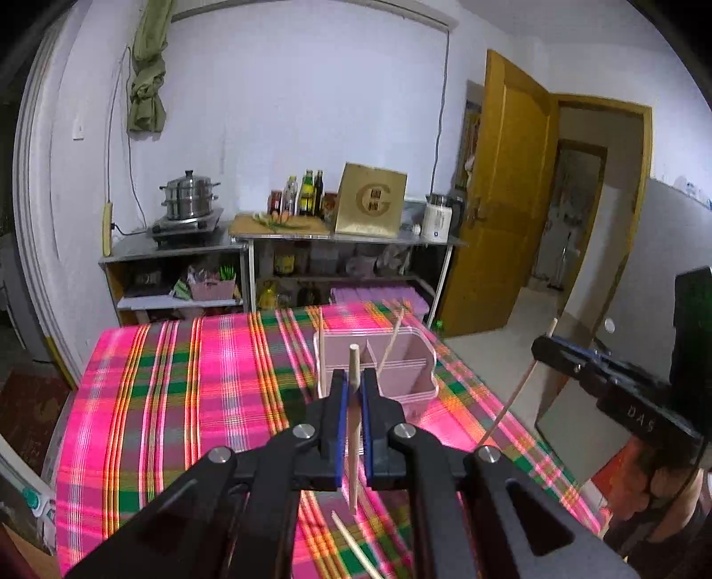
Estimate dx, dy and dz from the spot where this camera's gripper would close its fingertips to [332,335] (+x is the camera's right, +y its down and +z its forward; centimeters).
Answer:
(-2.5, 0.3, 21.9)

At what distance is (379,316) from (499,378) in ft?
4.30

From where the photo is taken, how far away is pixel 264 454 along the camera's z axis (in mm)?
67

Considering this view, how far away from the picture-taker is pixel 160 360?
0.42 meters

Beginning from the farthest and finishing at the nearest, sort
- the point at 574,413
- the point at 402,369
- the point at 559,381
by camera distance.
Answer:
1. the point at 559,381
2. the point at 574,413
3. the point at 402,369

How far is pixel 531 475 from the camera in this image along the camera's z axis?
297 mm

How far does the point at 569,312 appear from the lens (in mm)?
2394

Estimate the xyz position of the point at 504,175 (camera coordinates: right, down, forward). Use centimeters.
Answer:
(92.0, -78.5, 132.5)

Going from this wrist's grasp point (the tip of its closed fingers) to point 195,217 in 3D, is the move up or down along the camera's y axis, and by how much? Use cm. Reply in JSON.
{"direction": "up", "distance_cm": 43.0}

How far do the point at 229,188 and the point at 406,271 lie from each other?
1.19 meters

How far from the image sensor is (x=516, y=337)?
1991 mm

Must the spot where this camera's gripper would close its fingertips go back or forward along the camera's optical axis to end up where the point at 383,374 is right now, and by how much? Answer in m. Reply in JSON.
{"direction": "forward", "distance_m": 0.203}

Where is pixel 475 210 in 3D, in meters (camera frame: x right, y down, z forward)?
(0.704, -0.541, 1.384)

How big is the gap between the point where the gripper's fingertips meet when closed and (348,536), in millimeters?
251

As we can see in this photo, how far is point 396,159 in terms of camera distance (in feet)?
4.91

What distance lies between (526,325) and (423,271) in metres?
1.33

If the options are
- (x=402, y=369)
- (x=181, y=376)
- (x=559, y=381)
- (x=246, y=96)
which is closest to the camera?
(x=402, y=369)

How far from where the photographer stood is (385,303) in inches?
28.67

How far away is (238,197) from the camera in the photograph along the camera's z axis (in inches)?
53.20

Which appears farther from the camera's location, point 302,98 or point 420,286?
point 420,286

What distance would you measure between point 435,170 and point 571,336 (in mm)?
2105

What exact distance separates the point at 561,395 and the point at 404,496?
49.48 inches

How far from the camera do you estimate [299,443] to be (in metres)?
0.07

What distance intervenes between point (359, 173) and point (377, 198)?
14.1cm

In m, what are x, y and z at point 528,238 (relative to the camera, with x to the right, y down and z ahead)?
(1.305, -0.496, 1.672)

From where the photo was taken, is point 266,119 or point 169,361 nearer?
point 169,361

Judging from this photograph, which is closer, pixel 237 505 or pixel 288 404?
pixel 237 505
